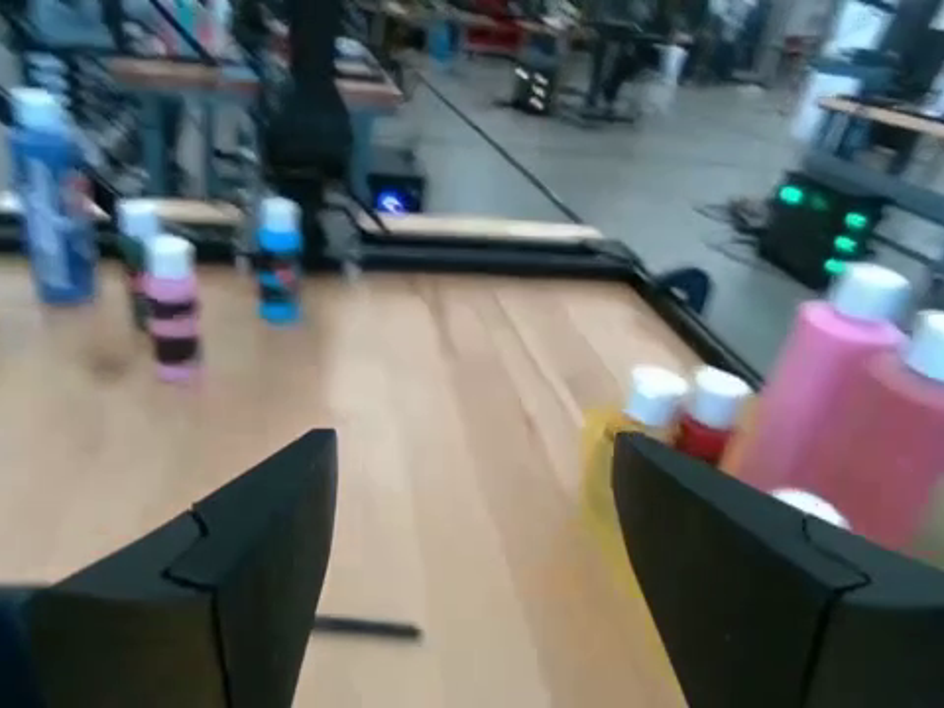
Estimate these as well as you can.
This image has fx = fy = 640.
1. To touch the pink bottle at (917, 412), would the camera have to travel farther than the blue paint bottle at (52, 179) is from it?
No.
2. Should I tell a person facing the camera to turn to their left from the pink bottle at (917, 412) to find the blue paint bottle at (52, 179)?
No.
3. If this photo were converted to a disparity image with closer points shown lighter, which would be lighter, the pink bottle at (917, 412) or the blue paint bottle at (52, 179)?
The pink bottle.
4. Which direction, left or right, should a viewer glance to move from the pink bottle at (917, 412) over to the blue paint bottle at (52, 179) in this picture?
Left.
